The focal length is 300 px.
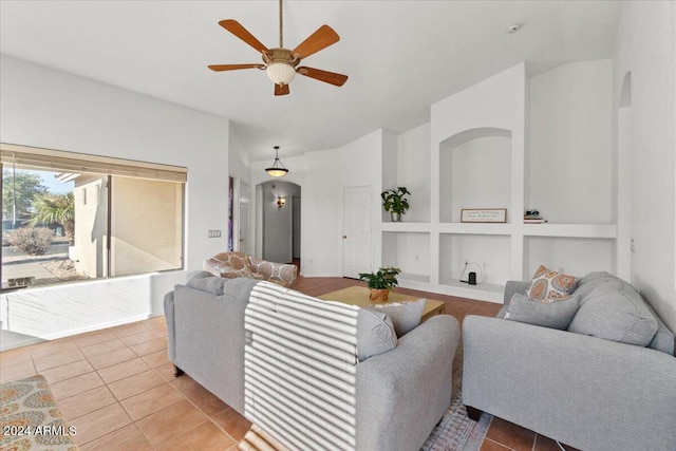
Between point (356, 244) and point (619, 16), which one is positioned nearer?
point (619, 16)

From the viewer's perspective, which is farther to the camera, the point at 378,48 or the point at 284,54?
the point at 378,48

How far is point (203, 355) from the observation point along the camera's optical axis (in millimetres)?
2131

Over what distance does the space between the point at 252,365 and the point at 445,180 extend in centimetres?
472

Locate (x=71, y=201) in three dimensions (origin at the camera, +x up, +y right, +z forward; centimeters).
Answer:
(28, -310, 343)

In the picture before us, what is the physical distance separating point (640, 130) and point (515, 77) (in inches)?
96.5

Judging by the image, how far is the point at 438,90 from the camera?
4.80m

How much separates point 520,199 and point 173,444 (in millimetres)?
4844

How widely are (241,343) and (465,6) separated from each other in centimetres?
376

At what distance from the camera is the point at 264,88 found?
3.96 metres

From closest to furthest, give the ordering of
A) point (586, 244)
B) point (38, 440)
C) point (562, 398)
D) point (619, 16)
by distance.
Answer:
point (38, 440) < point (562, 398) < point (619, 16) < point (586, 244)

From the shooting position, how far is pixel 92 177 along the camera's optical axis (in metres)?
3.57

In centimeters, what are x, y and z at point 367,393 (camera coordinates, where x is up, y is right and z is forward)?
(-71, 12, 125)

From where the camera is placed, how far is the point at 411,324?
1.69m

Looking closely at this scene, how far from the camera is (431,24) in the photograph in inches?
128

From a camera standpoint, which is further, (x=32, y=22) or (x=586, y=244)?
(x=586, y=244)

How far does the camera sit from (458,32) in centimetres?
345

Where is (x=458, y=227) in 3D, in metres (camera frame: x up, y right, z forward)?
(-0.04, 2.05, 5.01)

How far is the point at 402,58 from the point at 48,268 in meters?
4.85

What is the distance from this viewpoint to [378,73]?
13.2 feet

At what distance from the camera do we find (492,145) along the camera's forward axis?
17.2 ft

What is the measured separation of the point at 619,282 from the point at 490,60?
3388 mm

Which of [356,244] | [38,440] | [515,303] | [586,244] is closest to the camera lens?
[38,440]
